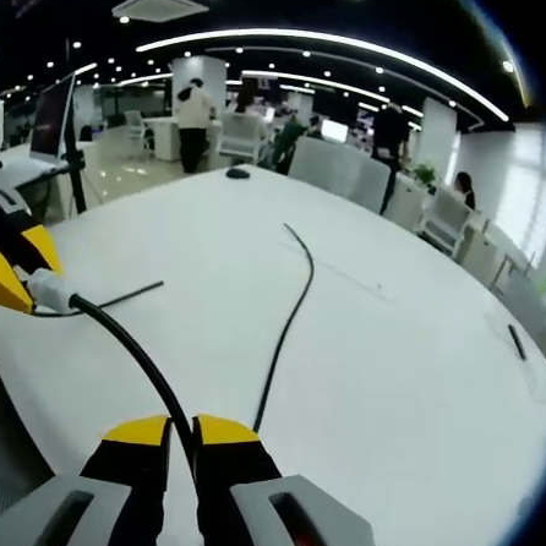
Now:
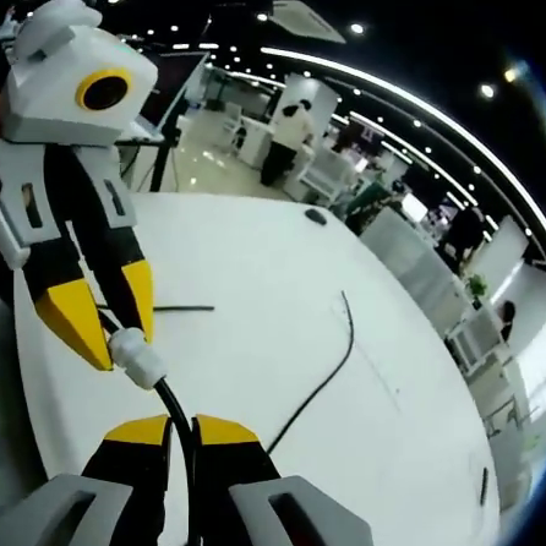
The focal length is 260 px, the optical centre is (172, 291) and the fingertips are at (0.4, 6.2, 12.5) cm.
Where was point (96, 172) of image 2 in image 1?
out of view
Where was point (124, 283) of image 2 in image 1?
[27, 243]
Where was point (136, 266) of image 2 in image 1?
[35, 230]
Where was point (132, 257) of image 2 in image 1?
[30, 225]
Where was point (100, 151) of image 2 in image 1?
out of view
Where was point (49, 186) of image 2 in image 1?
out of view
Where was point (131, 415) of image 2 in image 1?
[126, 414]
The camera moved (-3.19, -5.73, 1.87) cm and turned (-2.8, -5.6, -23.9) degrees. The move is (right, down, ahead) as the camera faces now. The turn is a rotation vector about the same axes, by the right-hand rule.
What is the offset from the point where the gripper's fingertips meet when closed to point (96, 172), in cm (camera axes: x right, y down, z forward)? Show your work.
Same point in image 1: out of view, so can't triangulate
Depth ≈ 13.8 cm
Right of the camera ≈ -4.5 cm
Down from the camera ≈ -7.1 cm
From the fingertips = (right, down, depth) − fingertips = (-4.5, -7.1, 13.8) − (0.4, 6.2, 12.5) = (-4.9, -13.3, 1.3) cm
If I closed now, would that point be between the fingertips? no
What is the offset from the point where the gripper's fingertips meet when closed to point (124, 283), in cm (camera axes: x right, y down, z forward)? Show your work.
Same point in image 1: (27, 243)
Lens distortion: too large to triangulate
Depth ≈ 13.9 cm
Right of the camera = (x − centre x) × depth / focal length = (124 − 172) × 13.9 / 260 = -2.6 cm
Down from the camera = (y − centre y) × depth / focal length = (283 − 291) × 13.9 / 260 = -0.4 cm
From the fingertips = (right, down, depth) − fingertips = (-2.6, -0.4, 13.9) − (0.4, 6.2, 12.5) = (-3.0, -6.6, 1.4) cm
If I closed now, would that point be between the fingertips? no
